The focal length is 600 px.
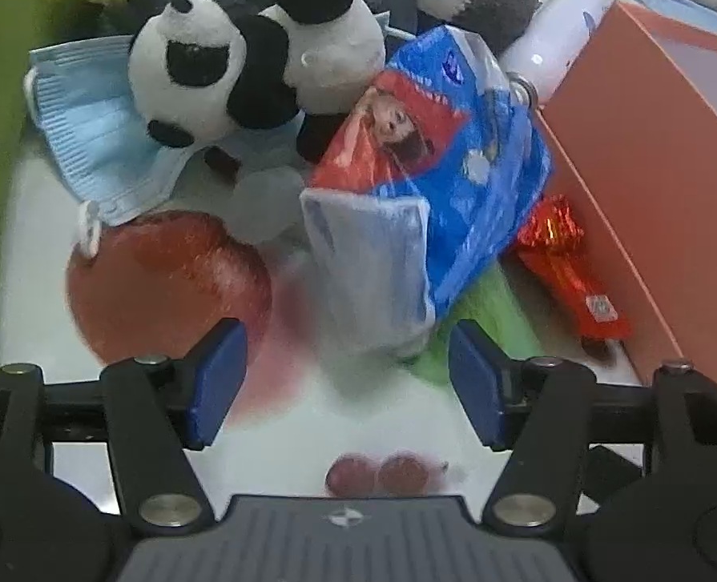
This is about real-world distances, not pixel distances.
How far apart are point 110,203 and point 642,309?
0.267 m

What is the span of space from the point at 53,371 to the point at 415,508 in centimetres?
17.9

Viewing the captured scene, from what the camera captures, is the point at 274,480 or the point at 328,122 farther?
the point at 328,122

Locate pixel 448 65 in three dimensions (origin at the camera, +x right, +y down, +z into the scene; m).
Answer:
(0.043, -0.107, 0.269)

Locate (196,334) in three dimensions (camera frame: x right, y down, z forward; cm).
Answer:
(-6.4, 1.8, 23.2)

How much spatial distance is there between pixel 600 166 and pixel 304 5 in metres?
0.196

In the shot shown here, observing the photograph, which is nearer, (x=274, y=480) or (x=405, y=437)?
(x=274, y=480)

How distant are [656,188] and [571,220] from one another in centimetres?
5.7

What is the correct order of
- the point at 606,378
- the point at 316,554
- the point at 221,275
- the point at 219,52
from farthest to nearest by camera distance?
1. the point at 606,378
2. the point at 221,275
3. the point at 219,52
4. the point at 316,554

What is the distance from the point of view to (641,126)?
28.5 cm

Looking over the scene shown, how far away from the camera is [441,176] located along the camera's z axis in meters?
0.250

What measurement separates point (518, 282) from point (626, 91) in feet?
0.396

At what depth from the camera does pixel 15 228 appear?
8.74 inches

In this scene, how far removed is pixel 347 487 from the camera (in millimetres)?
218

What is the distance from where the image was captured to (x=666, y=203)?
27.6cm

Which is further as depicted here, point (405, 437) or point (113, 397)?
point (405, 437)

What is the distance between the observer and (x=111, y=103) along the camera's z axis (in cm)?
24.7

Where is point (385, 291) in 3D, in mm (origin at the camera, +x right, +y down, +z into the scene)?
(9, 0, 209)

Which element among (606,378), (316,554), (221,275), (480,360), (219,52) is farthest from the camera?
(606,378)

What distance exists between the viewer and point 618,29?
28.7 centimetres

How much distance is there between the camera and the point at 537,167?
0.859 feet

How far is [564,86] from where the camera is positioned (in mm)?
334

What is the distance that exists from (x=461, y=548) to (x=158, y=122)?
200 mm
